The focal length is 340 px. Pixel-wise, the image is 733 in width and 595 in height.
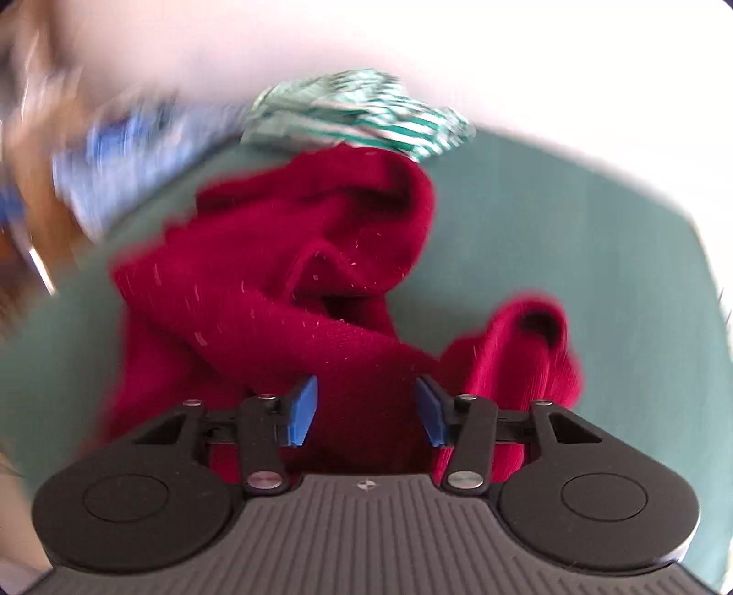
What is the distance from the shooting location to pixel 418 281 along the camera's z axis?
0.870 ft

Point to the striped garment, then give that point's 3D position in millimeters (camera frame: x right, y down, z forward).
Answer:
(358,110), at (-15, -213, 334)

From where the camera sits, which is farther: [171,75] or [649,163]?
[171,75]

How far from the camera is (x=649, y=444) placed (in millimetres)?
164

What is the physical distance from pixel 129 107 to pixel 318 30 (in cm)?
55.4

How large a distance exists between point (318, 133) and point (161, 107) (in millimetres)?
598

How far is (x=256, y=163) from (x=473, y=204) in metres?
0.282

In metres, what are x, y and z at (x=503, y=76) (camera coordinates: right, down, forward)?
(0.211, -0.363, 0.429)

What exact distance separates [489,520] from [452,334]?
0.191 m

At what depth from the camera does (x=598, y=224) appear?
325mm

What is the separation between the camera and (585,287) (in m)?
0.260

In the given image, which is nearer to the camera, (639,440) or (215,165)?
(639,440)

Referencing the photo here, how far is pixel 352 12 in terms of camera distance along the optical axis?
17.90 inches

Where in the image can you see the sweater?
(297, 284)

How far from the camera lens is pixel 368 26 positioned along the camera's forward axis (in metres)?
0.467

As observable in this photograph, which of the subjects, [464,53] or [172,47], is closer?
[464,53]

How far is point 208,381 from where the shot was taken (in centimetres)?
16.3

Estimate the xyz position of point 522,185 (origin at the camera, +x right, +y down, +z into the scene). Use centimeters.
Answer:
(18.5, -14.4, 37.1)

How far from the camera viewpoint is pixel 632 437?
170 mm
